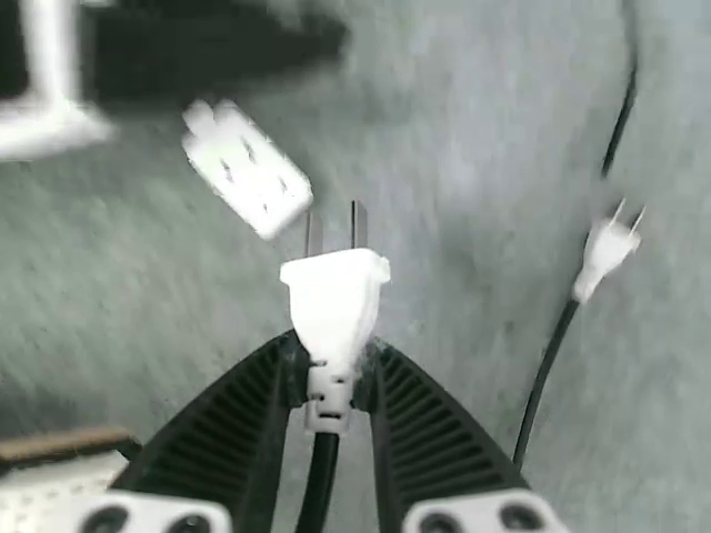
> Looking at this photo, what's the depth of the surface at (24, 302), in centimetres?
21.7 cm.
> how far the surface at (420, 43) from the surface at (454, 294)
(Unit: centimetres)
12.1 cm.
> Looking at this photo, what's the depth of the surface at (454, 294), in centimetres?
25.4 cm.
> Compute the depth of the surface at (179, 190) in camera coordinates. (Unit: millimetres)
226 mm.
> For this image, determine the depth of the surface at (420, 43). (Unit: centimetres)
23.6 cm.
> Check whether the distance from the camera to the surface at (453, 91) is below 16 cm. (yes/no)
No.
